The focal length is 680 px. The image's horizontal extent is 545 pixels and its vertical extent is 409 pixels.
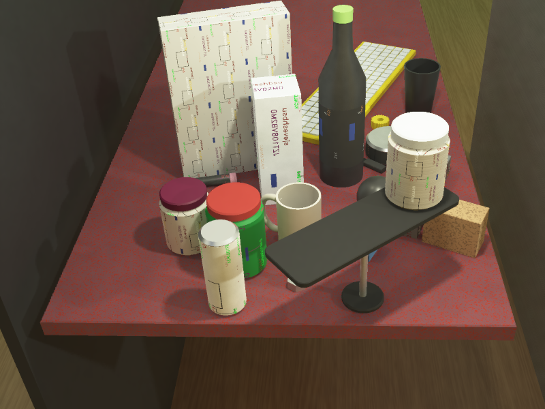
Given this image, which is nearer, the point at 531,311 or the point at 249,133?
the point at 249,133

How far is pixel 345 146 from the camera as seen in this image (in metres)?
1.108

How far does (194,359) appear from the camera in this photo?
2.014 m

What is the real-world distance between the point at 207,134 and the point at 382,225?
16.14 inches

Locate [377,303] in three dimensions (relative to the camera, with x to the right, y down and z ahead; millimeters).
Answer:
(144, 136, 928)

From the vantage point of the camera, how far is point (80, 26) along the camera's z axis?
3.941 ft

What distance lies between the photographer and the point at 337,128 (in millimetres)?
1089

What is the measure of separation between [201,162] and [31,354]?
41.6 centimetres

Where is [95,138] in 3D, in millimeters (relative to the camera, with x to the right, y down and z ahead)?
(-335, -124, 1276)

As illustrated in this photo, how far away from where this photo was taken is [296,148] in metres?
1.069

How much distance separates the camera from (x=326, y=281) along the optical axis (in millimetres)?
979

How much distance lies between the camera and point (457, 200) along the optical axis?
0.892 m

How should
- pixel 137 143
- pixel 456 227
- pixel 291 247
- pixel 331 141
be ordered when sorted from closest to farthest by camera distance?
1. pixel 291 247
2. pixel 456 227
3. pixel 331 141
4. pixel 137 143

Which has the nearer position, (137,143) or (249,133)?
(249,133)

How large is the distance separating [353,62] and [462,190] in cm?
29.1

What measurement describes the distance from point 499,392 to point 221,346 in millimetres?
806

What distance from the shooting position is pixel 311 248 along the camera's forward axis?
0.830 metres
